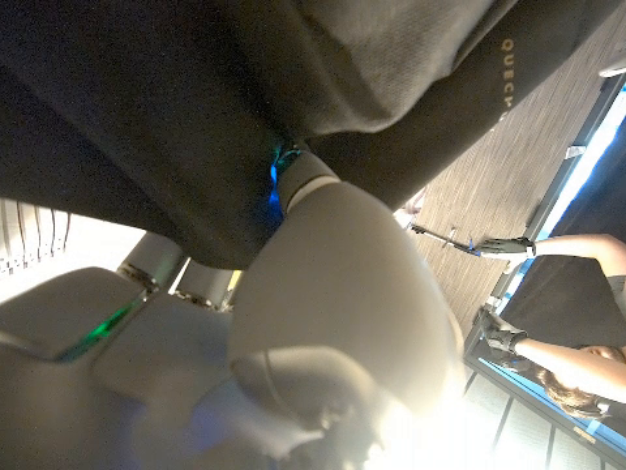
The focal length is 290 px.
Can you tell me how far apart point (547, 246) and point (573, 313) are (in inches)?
19.10

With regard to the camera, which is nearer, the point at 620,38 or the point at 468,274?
the point at 620,38

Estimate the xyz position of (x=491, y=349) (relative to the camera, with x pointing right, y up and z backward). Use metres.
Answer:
(1.182, -0.714, -2.083)

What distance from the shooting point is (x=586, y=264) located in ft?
5.78

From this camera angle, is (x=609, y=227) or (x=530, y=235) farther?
(x=530, y=235)

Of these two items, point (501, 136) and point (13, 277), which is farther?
point (501, 136)

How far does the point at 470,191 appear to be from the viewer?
2102 millimetres

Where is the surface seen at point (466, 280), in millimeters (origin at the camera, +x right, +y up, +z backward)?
(1061, -296, -2166)

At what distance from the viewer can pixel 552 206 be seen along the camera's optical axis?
6.073 ft

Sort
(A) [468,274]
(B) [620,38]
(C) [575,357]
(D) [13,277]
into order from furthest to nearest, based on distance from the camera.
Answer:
(A) [468,274] > (B) [620,38] > (C) [575,357] > (D) [13,277]

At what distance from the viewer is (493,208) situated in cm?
203.8

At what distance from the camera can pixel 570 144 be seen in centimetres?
178.9

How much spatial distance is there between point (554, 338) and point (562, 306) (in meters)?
0.19

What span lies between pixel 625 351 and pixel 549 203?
0.77 metres

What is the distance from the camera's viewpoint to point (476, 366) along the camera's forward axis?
2.15 m

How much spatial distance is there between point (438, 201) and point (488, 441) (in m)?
1.37

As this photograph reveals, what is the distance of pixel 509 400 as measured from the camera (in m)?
2.00

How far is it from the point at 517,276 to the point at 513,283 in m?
0.05

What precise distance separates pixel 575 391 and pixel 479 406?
0.54m

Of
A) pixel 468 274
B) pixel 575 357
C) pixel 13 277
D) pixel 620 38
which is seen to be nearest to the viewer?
pixel 13 277

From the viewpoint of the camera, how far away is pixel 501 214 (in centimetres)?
201.5

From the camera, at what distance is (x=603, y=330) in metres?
1.68

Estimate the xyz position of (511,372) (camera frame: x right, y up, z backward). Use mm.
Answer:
(1282, -835, -2033)
